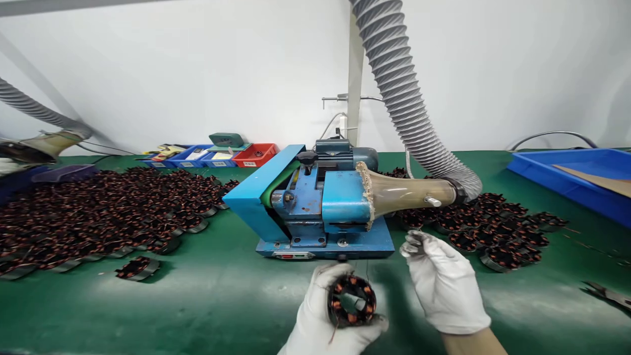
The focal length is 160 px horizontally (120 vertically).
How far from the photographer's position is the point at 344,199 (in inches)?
9.64

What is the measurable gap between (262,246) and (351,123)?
23.03 inches

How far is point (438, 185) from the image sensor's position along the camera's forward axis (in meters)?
0.27

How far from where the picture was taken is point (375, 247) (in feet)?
0.98

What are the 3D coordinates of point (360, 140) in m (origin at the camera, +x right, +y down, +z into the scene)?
(0.219, -0.233, 0.752)

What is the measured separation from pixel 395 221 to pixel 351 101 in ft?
1.74

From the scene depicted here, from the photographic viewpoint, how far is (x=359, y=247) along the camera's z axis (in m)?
0.31

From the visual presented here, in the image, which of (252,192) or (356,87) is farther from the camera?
(356,87)

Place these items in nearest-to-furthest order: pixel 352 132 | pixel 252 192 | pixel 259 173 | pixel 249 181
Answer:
pixel 252 192 → pixel 249 181 → pixel 259 173 → pixel 352 132

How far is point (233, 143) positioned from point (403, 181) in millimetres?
777

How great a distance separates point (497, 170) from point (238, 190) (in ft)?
2.89

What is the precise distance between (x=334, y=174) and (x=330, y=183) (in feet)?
0.13

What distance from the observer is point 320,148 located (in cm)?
44.9

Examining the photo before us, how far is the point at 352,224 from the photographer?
0.27m

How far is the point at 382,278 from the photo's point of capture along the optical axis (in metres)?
0.38

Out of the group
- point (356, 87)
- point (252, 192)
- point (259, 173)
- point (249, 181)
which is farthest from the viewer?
point (356, 87)

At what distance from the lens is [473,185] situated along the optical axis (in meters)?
0.27

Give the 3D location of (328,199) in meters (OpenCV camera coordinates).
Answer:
(0.021, 0.046, 0.249)

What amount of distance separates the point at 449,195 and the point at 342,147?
0.925 feet

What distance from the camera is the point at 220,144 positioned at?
831mm

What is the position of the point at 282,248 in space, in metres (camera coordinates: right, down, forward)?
(-0.065, 0.187, 0.325)

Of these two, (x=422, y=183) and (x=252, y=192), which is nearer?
(x=252, y=192)

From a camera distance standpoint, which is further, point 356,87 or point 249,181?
point 356,87
